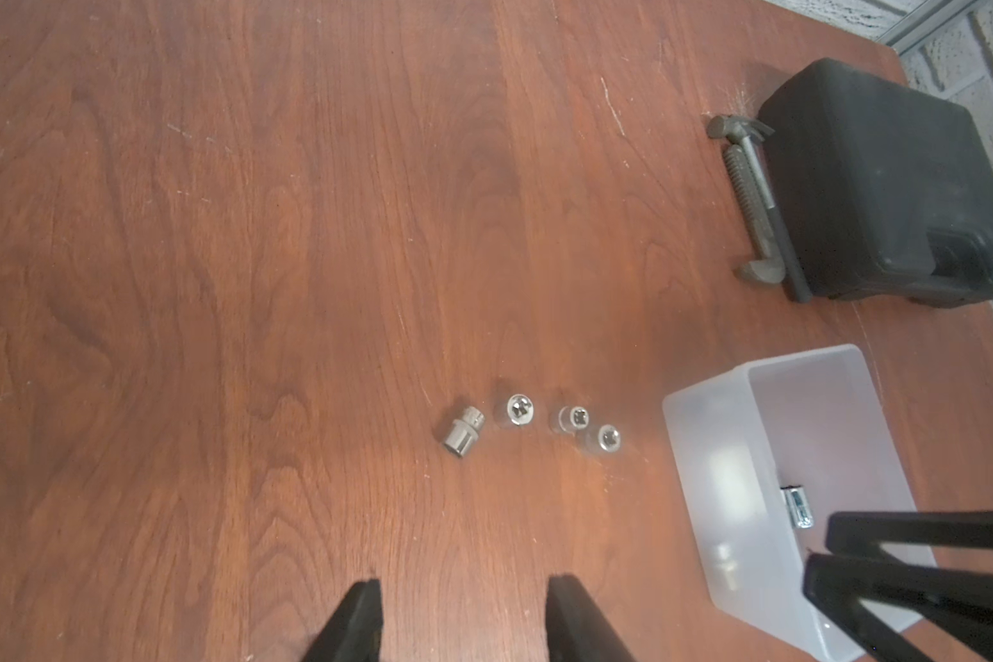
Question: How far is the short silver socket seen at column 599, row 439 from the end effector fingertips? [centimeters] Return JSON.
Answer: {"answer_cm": 17.8}

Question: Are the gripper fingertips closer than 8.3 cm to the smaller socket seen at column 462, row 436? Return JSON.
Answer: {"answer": false}

